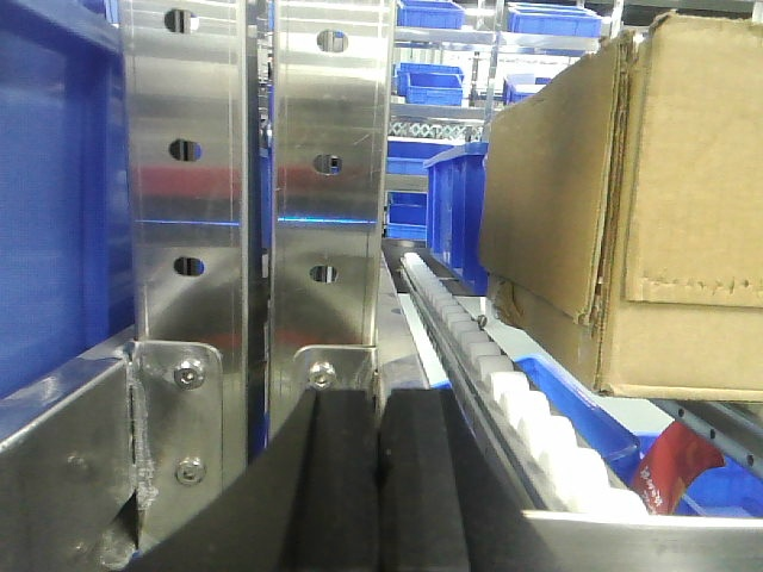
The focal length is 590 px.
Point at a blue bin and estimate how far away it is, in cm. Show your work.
Location: (457, 169)
Edges: (456, 147), (456, 273)
Size in the image = 273 − 147 = 126 px
Physical size ≈ 16.4 cm
Depth = focal length × physical size ÷ size in the image = 590 × 16.4 ÷ 126 = 76.8 cm
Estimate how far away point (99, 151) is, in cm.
27.7
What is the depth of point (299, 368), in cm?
26.6
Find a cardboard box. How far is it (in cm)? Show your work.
Location: (621, 241)
Edges: (621, 36), (621, 395)
Size in the image = 395 − 36 = 359 px
Physical size ≈ 17.9 cm
Depth = focal length × physical size ÷ size in the image = 590 × 17.9 ÷ 359 = 29.4 cm
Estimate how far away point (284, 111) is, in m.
0.235
